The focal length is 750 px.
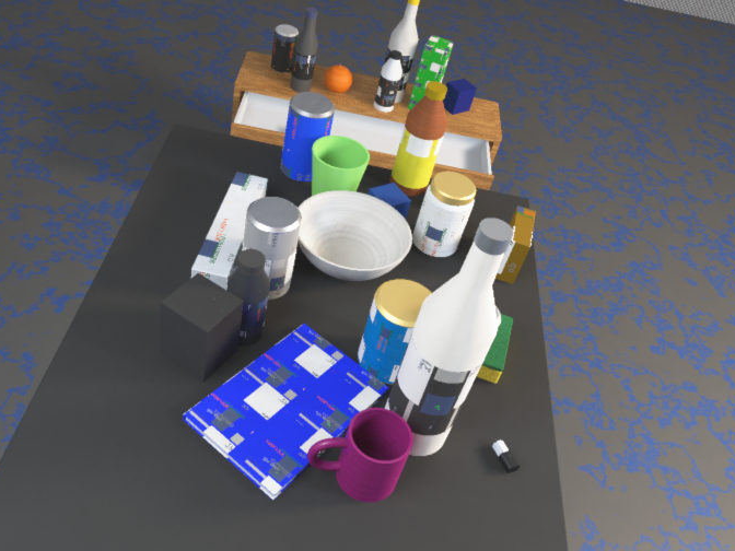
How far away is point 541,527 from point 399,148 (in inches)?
23.03

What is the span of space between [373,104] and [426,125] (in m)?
1.095

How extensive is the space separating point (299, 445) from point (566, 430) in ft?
4.430

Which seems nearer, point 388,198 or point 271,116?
point 388,198

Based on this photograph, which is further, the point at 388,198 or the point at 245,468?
the point at 388,198

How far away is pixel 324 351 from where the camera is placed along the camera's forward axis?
2.953 ft

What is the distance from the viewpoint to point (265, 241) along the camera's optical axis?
881 mm

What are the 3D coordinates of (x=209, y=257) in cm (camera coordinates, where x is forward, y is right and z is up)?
(93.0, -19.7, 2.2)

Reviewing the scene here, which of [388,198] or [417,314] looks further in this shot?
[388,198]

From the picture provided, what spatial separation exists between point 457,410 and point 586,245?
1918mm

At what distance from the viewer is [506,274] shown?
1062mm

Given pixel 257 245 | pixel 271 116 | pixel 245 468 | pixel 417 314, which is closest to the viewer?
pixel 245 468

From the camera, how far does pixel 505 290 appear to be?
105.9 cm

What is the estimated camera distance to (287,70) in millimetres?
2164

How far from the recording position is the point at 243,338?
2.903 ft

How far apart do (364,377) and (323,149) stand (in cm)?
37.1

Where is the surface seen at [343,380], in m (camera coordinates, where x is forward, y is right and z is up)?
(0.874, -0.027, -0.123)

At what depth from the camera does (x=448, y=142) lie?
86.55 inches

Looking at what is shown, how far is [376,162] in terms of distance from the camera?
2.026 m

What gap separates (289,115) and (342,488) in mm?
549

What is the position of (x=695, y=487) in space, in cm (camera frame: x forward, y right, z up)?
(194.5, 83.1, -53.7)

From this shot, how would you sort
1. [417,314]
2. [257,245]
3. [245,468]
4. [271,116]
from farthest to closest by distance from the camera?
[271,116]
[257,245]
[417,314]
[245,468]

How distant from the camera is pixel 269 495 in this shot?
0.762 metres
